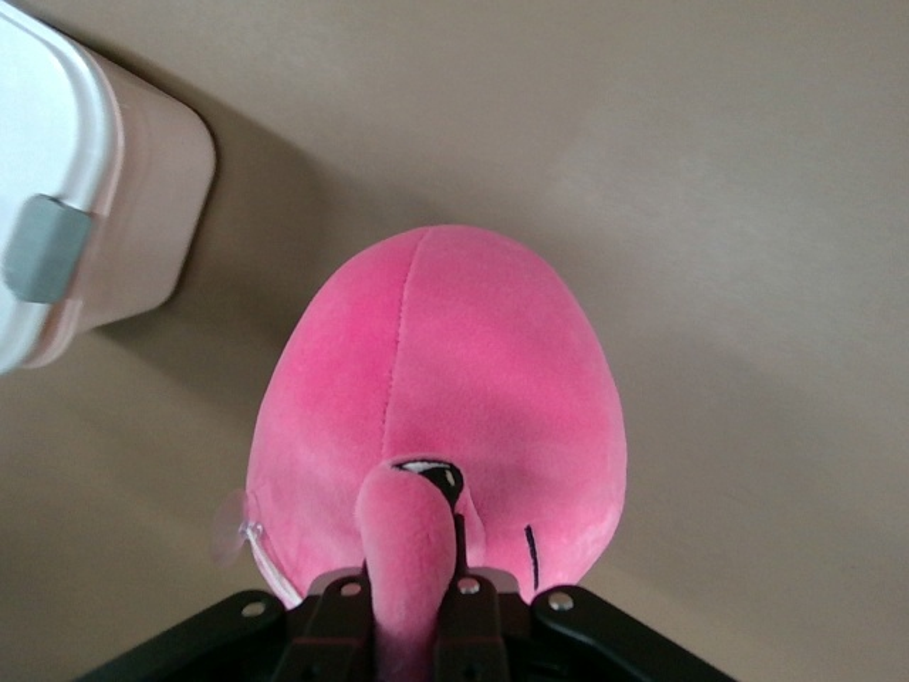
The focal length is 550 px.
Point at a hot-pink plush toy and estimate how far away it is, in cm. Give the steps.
Pixel: (446, 347)
Endpoints: (256, 553), (596, 335)
Apparent span = √((596 − 256)² + (553 − 335)²) = 404 px
Actual span ≈ 13.7 cm
Distance from the camera = focal length × actual span / apparent span = 550 × 13.7 / 404 = 18.7 cm
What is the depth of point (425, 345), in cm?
18.2
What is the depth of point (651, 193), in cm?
39.6
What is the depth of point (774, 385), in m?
0.402
